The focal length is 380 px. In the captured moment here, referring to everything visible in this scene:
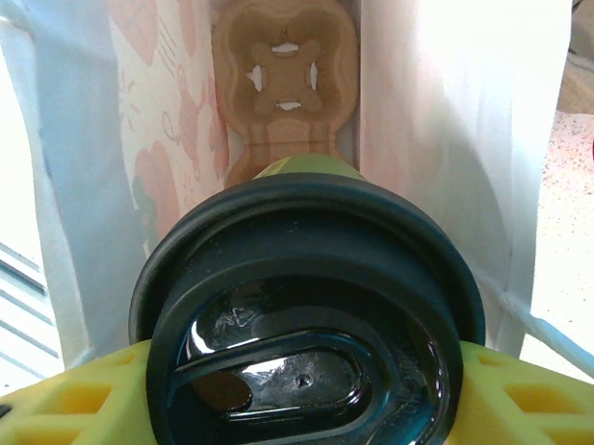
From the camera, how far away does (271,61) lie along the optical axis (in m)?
0.307

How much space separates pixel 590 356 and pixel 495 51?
7.3 cm

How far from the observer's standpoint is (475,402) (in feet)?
0.248

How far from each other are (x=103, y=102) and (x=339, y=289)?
87 mm

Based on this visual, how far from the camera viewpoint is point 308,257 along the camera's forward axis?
6.7 centimetres

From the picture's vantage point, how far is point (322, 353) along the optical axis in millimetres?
79

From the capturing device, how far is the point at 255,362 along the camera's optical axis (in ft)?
0.259

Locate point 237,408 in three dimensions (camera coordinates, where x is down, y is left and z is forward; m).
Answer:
(0.043, 0.014, 0.086)

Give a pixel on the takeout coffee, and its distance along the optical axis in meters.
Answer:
[311,305], 0.075 meters

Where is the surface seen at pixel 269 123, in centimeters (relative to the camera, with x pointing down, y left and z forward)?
(-7.7, 2.2, 29.4)

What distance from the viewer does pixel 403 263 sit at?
0.243 ft

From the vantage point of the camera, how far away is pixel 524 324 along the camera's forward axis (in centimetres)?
9.1

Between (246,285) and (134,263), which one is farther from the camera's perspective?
(134,263)

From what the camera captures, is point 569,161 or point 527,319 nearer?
point 527,319

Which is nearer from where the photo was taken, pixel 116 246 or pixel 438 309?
pixel 438 309

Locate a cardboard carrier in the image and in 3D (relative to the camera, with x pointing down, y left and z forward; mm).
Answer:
[286,75], at (-122, 9, 312)

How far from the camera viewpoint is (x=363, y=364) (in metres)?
0.077

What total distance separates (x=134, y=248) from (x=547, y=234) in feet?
1.224

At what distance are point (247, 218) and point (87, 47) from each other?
0.216 feet
